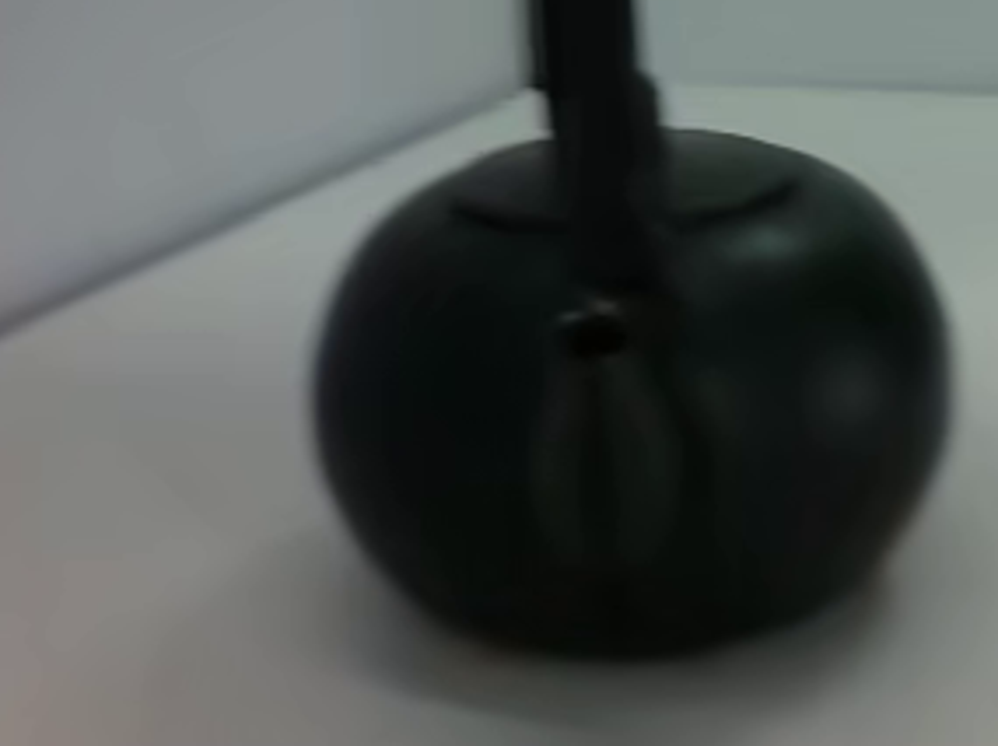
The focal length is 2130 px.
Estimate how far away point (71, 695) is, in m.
0.438
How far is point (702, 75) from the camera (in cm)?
95.5
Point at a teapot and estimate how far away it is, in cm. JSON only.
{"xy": [632, 365], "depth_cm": 39.5}
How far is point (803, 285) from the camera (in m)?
0.412
